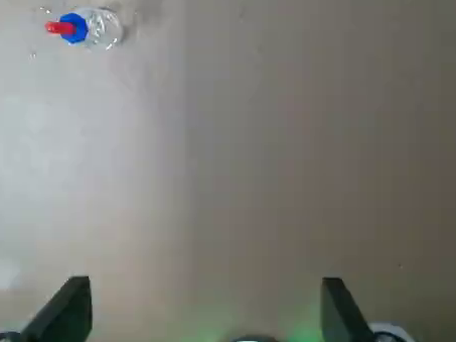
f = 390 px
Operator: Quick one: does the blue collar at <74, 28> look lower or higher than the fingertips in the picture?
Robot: The blue collar at <74, 28> is higher in the picture.
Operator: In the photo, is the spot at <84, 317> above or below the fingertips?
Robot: The spot at <84, 317> appears below the fingertips in the photo.
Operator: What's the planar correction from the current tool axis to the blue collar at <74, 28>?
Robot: Go 18.2 cm to the left and 15.8 cm up.
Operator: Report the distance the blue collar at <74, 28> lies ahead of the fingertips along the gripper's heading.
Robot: Around 33.4 cm forward.
